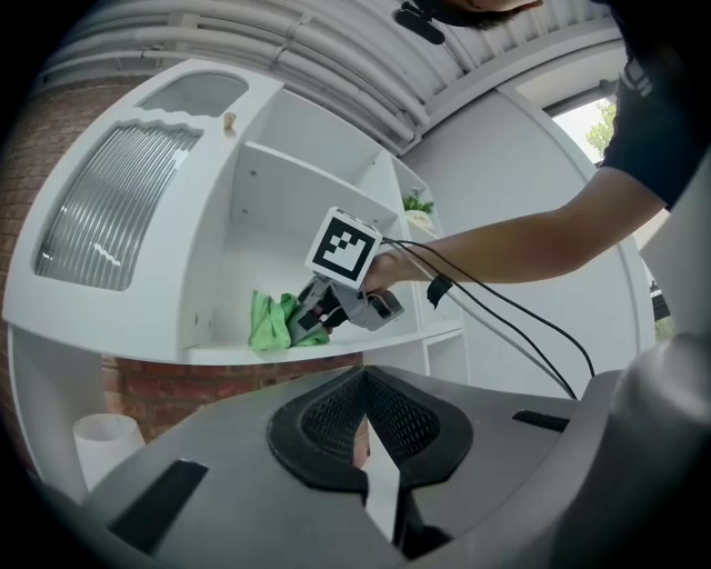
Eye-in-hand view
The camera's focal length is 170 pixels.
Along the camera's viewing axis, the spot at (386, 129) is 93.3 cm out.
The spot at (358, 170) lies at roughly 60.4 cm from the camera.
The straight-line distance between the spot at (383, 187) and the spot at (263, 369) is 65.5 cm.
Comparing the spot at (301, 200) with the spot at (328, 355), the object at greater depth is the spot at (301, 200).
